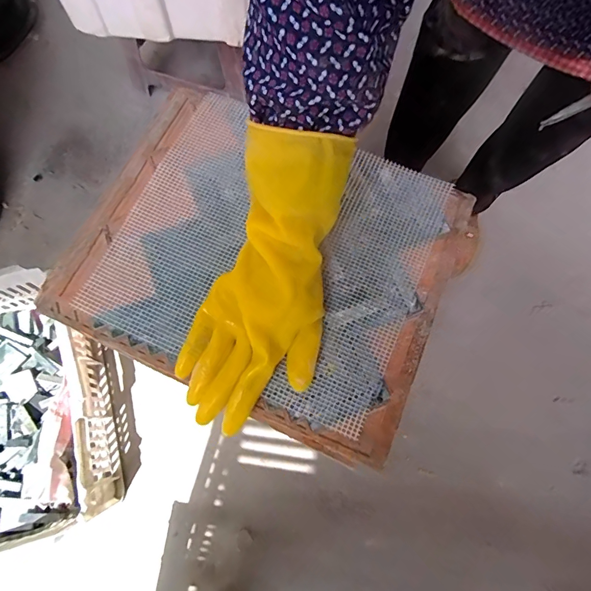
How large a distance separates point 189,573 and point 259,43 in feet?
2.363

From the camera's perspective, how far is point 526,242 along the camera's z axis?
915mm

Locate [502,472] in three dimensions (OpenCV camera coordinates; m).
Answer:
(0.366, 0.313, 0.697)

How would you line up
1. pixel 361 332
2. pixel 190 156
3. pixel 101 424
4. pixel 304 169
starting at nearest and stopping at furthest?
pixel 304 169
pixel 361 332
pixel 190 156
pixel 101 424

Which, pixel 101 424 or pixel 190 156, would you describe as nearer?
pixel 190 156

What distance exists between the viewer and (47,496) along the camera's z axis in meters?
0.565

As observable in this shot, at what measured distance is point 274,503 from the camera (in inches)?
26.14

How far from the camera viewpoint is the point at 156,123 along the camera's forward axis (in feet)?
1.446

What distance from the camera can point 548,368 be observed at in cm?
76.7

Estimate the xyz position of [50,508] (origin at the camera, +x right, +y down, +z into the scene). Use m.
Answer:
(-0.359, 0.312, 0.580)

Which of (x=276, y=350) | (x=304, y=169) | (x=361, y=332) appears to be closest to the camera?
(x=304, y=169)

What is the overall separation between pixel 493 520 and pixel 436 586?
144mm

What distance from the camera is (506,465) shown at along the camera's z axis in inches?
27.61

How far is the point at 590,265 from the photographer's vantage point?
2.934 ft

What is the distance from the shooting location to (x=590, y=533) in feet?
2.094

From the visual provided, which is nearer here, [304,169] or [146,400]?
[304,169]

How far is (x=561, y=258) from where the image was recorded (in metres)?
0.897

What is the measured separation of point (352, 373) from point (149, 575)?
52.1 centimetres

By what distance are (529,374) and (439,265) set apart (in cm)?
50.4

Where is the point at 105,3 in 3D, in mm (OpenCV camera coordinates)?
(-247, -380, 514)

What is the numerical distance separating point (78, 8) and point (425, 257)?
55.2 centimetres

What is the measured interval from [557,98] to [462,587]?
754mm

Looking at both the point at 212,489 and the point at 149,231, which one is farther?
the point at 212,489
